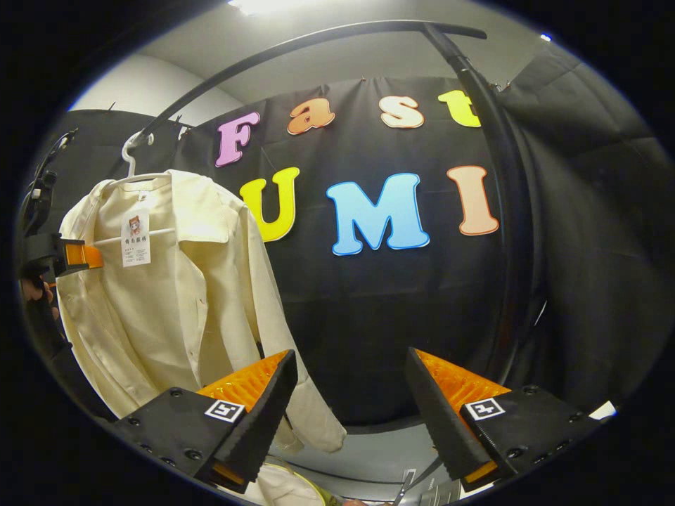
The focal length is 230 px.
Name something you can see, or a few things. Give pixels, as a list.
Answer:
- shirt (174, 295)
- hamper (283, 488)

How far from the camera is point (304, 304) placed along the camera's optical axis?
939 millimetres

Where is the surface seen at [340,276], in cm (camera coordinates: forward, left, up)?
(90.9, -1.3, -10.8)

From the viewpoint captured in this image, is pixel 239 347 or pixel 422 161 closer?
pixel 239 347

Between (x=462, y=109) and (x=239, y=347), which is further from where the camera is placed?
(x=462, y=109)

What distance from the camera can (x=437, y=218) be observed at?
827 mm

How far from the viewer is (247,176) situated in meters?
0.994

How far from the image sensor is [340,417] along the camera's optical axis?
94.1cm

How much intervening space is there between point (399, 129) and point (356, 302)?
88.0cm

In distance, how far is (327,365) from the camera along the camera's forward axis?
3.070ft

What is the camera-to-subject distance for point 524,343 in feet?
2.504

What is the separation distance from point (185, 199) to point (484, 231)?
98.4 centimetres

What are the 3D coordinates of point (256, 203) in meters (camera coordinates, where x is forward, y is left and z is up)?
(0.978, 0.378, 0.261)

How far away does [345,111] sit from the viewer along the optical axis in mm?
881

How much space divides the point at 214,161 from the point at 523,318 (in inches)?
75.30

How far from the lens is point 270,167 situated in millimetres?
968

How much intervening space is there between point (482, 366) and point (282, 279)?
1.167 metres
